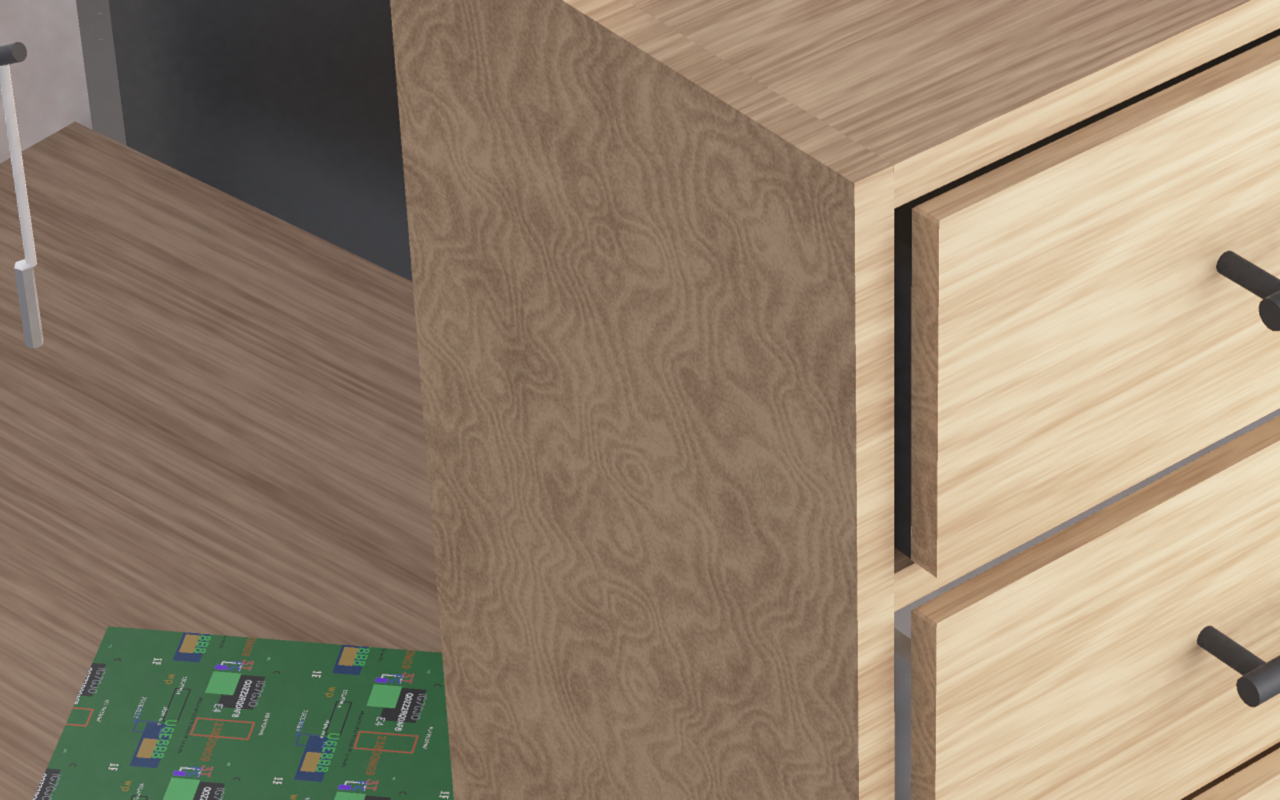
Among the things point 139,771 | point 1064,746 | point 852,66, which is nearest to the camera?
point 852,66

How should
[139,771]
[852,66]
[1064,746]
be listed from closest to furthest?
[852,66] < [1064,746] < [139,771]

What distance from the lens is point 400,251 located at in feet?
7.719

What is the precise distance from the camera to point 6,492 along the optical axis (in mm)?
2126

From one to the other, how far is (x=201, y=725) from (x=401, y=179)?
0.469 meters

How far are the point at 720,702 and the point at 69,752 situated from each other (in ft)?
2.030

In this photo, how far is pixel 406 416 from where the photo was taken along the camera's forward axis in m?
2.168

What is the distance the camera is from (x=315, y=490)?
6.950 ft

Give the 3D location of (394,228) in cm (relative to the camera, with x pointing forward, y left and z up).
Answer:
(234.7, 13.6, 9.5)

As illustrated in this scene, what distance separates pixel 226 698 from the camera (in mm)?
1959

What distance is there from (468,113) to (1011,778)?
277 millimetres

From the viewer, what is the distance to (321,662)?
1978mm

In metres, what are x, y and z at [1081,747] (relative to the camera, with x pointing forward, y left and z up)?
(1.382, -0.144, -0.113)

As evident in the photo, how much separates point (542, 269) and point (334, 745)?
1.977 feet

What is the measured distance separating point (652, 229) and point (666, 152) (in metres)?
0.033

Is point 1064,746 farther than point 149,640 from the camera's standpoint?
No

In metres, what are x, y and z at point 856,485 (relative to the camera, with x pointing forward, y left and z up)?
(1.267, -0.065, -0.026)

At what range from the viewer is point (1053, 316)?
1271 mm

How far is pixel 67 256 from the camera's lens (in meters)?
2.301

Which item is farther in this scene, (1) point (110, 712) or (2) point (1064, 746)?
(1) point (110, 712)

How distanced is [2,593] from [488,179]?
0.749 metres

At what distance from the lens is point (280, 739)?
1934 millimetres
